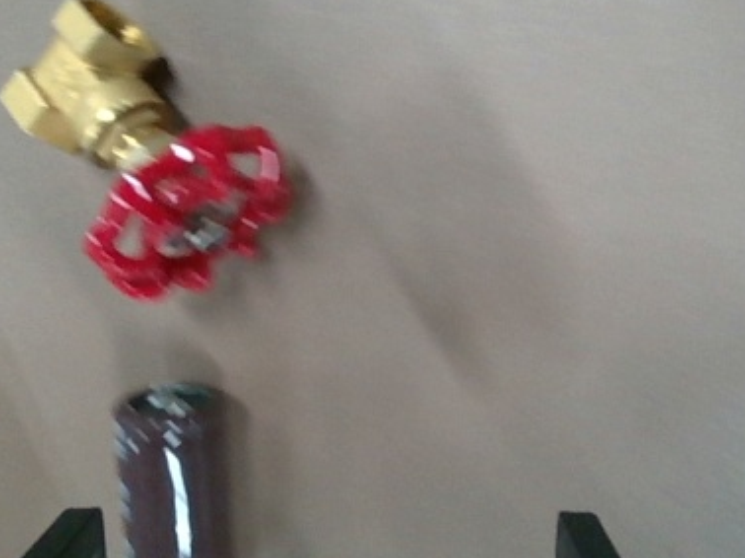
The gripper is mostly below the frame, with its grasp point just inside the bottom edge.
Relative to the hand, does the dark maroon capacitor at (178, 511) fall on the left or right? Looks like left.
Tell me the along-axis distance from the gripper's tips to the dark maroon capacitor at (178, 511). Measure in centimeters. About 3.9 centimeters.
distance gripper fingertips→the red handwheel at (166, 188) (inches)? Approximately 3.4 inches.
